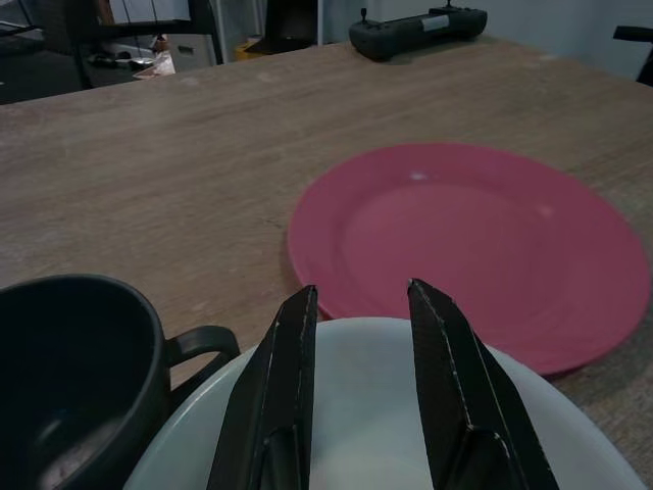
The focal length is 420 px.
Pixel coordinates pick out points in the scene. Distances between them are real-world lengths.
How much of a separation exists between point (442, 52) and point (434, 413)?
1.972 feet

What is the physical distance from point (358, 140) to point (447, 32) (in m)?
0.324

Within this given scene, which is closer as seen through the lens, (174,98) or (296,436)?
(296,436)

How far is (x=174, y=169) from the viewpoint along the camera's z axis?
35.8 centimetres

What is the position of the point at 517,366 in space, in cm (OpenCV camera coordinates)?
(6.7, 4.5, 14.7)

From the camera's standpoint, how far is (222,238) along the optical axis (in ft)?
0.923

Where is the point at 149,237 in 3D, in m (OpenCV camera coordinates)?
(-0.125, -0.002, 0.286)

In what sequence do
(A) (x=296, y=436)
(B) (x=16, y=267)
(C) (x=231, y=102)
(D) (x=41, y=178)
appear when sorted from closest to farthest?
(A) (x=296, y=436) → (B) (x=16, y=267) → (D) (x=41, y=178) → (C) (x=231, y=102)

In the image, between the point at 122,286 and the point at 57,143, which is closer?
the point at 122,286

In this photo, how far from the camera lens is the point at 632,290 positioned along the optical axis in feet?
0.716

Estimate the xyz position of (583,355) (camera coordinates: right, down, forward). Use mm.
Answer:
(116, 53, 189)

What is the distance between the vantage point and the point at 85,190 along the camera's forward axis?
1.108 ft

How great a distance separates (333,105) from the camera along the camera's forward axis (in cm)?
45.6

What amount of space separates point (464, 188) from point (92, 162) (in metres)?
0.323

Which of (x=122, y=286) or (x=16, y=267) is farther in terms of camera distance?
(x=16, y=267)

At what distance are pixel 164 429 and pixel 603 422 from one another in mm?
177

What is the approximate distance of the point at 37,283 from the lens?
0.520 ft

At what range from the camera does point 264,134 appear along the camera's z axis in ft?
1.333

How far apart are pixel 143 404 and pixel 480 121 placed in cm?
39.2

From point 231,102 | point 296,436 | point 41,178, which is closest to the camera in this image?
point 296,436

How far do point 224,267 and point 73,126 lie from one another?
304 mm

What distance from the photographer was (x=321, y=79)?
51.9cm

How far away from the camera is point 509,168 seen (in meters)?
0.317
